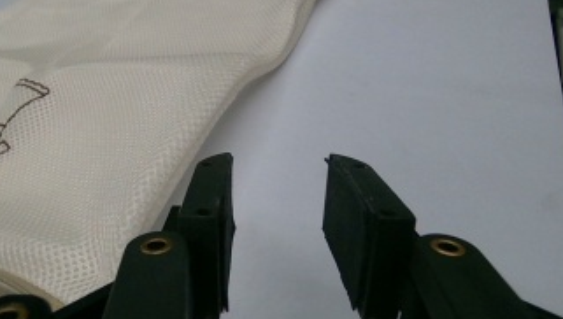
Prompt: Verify: the bag at column 78, row 111 has smaller depth from the camera than the spot at column 397, row 300.
Response: no

Prompt: Check whether the spot at column 318, row 16 lies at a greater depth than the spot at column 244, row 137.
Response: yes

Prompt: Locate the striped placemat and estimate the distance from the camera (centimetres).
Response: not in view

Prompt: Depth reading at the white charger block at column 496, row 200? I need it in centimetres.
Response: white charger block not visible

